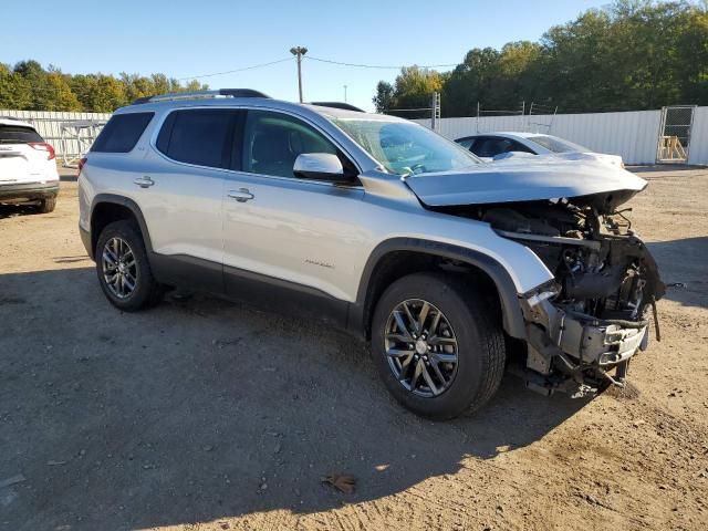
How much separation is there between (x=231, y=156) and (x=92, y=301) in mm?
2527

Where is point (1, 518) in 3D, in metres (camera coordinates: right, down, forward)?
(-1.66, 1.19, 2.54)

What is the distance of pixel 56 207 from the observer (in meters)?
12.4

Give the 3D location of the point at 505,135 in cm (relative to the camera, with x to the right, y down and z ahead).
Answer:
(291, -251, 1039)

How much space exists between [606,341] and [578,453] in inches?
27.4

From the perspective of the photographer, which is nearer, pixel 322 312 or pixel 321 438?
pixel 321 438

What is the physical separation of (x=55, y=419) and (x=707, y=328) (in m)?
5.24

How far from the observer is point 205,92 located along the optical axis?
192 inches

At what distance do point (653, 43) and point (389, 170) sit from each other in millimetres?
56836

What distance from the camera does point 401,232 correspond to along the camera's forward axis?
3.30 m

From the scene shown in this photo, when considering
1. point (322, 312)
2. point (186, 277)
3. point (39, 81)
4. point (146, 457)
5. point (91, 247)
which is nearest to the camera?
point (146, 457)

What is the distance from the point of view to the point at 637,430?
10.7 feet

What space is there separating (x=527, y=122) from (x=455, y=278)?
2726 centimetres

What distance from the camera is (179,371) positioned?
13.3 ft

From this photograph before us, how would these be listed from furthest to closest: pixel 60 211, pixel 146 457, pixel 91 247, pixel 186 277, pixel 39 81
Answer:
pixel 39 81 > pixel 60 211 > pixel 91 247 > pixel 186 277 > pixel 146 457

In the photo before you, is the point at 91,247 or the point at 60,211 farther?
the point at 60,211

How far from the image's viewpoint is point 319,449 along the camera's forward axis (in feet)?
10.1

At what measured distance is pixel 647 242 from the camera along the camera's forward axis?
324 inches

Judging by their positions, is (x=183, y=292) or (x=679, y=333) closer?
(x=679, y=333)

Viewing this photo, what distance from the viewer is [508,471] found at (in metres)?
2.91

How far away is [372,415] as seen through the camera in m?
3.46

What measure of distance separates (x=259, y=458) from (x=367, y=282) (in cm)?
125

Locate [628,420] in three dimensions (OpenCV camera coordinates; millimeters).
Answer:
(1724, 975, 3381)
